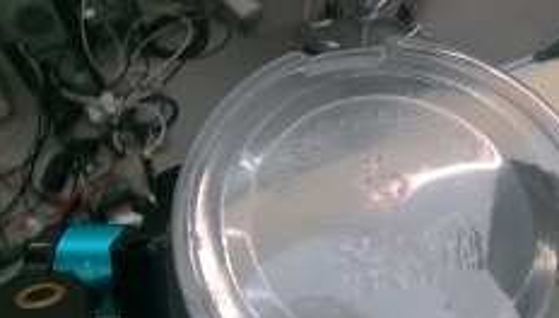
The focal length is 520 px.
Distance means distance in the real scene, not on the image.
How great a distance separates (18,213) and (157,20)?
0.71 meters

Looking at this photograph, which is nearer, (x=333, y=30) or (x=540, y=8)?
(x=333, y=30)

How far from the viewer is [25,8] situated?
124.4 cm

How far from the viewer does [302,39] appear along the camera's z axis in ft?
4.72

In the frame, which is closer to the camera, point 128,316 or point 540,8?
point 128,316

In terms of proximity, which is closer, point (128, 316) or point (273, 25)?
point (128, 316)

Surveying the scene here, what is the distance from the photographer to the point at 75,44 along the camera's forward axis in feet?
4.51

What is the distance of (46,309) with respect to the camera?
0.07m

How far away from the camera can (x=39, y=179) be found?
1.34m

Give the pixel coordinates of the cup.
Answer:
[389, 254]

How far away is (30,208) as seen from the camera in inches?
50.74

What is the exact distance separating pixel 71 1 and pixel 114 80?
22.5cm

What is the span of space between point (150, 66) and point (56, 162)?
0.39 m

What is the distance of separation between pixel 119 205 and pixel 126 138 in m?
0.20

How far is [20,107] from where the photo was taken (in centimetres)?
151.3

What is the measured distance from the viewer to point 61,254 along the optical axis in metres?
0.09

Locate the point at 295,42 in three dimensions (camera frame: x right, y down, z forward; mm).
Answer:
(46, -320, 1463)

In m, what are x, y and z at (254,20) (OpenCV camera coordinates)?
(-0.071, -0.404, 1.568)
